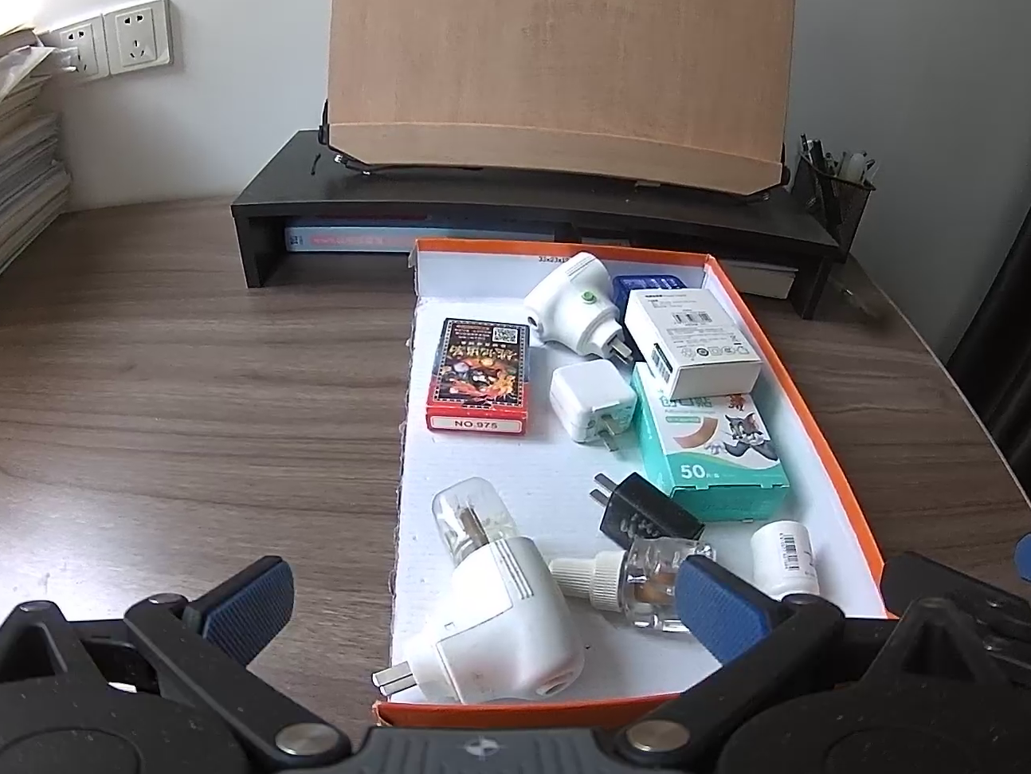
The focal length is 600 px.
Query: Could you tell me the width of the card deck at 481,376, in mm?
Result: 57 mm.
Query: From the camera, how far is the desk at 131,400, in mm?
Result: 354 mm.
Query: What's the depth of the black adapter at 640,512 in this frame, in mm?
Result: 268 mm.
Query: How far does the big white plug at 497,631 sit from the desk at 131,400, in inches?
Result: 11.8 in.
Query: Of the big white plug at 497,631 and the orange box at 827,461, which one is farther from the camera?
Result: The orange box.
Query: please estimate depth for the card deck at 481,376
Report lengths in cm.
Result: 35.1 cm.
